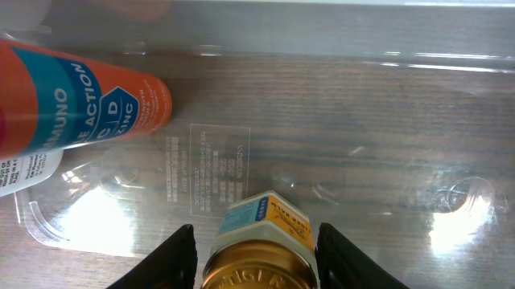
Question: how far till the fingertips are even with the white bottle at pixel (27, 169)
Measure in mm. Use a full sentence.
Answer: For the fingertips to be even with the white bottle at pixel (27, 169), the arm must advance 26 millimetres.

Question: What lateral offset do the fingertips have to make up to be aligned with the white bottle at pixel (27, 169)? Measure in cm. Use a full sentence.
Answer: The left/right displacement of the white bottle at pixel (27, 169) relative to the tool tip is 10.1 centimetres left.

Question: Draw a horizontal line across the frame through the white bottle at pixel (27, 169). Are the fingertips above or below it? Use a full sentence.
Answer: In the frame, the fingertips are below the white bottle at pixel (27, 169).

